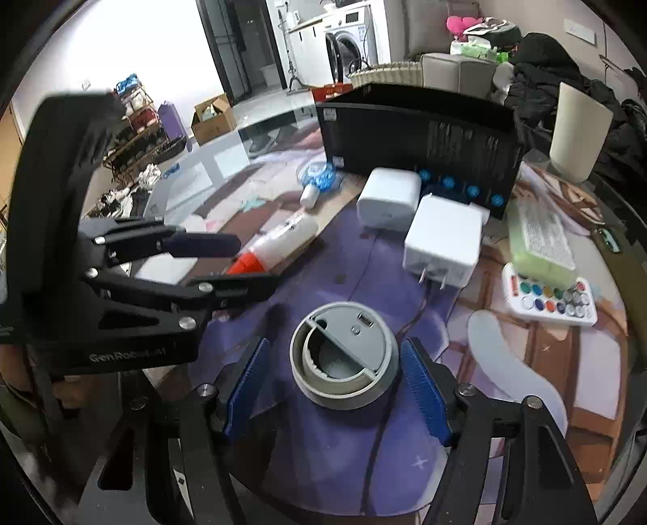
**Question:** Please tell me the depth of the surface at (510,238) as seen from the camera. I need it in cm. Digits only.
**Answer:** 14.6

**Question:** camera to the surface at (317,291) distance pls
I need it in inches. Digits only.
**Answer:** 6.2

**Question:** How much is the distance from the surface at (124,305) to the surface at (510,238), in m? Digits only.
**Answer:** 0.226

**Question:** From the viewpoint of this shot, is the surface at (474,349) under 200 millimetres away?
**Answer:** Yep.

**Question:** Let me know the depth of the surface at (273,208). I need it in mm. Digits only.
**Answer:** 217

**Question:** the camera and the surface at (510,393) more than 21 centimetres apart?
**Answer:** Nope.

